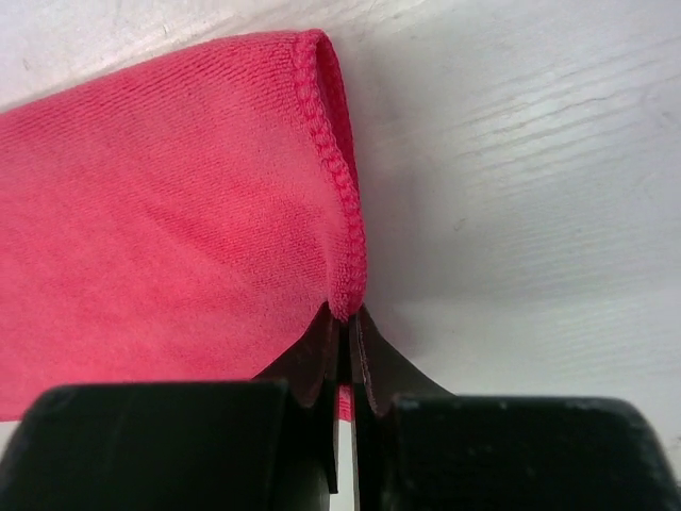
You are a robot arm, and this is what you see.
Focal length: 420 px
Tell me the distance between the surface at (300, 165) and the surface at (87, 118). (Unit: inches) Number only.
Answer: 2.8
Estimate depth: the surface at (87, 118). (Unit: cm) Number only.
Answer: 13.4
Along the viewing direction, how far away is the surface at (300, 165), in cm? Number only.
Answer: 12.7
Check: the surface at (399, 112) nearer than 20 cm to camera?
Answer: Yes
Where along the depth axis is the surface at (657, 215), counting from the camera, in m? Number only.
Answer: 0.127
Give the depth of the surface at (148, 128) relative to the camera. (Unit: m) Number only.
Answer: 0.133
